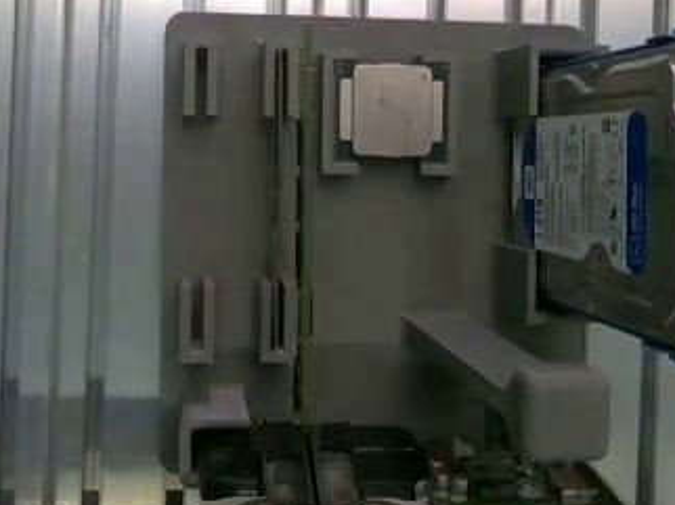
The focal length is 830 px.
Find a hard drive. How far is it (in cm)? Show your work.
Pixel: (640, 158)
Edge pixels: (633, 333), (652, 43)
Apparent span = sqrt((652 - 633)**2 + (333 - 43)**2) = 291 px
True span ~ 10.4 cm
Distance = focal length * true span / apparent span = 830 * 10.4 / 291 = 29.7 cm
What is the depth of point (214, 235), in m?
0.388
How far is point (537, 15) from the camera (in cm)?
41.6
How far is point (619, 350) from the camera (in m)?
0.420
